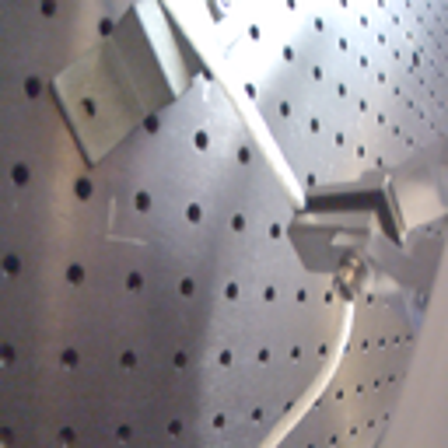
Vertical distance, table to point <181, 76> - 28 mm.
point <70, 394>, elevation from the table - 0 mm.
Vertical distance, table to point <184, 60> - 28 mm.
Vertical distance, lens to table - 138 mm.
